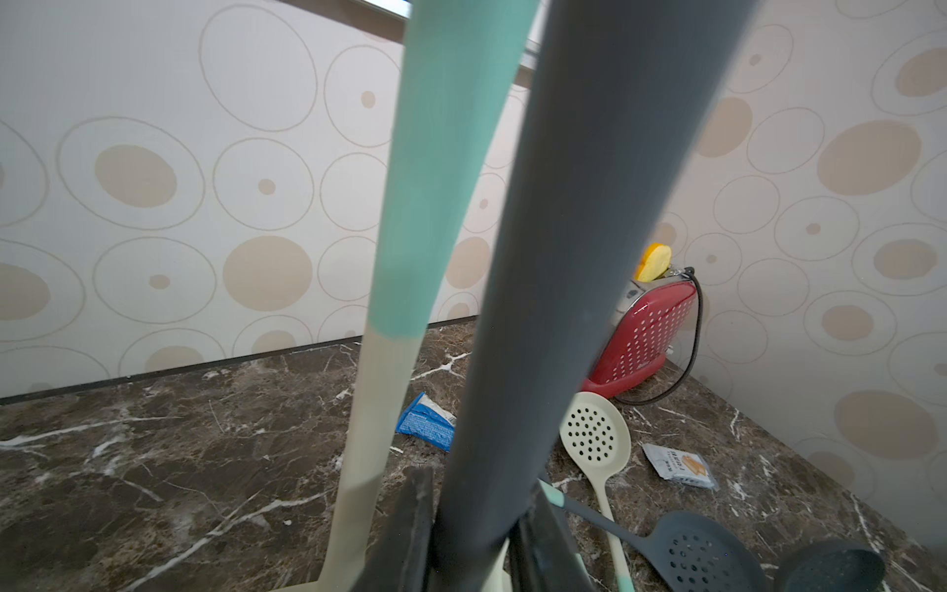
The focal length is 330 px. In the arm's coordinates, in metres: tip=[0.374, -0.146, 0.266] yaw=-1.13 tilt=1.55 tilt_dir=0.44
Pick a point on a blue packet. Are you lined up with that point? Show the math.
Blue packet: at (425, 420)
Where the gripper would land if lowered vertically: below the picture
Offset right in the picture: about 0.004 m
Offset up in the picture: about 0.233 m
Picture right, in the arm's axes = (cos(yaw), sin(yaw)) = (cos(-1.13), sin(-1.13)) = (0.427, -0.904)
Picture up, in the arm's axes = (-sin(yaw), cos(yaw)) = (0.904, 0.427)
Move = offset right * picture right + offset up * picture up = 0.004 * (0.427, -0.904) + 0.233 * (0.904, 0.427) = (0.212, 0.096) m
New position = tip + move = (0.374, -0.146) + (0.212, 0.096) = (0.586, -0.050) m
Distance to move = sqrt(0.212^2 + 0.096^2) = 0.233 m
Lined up (within 0.02 m)? 0.233 >= 0.02, so no
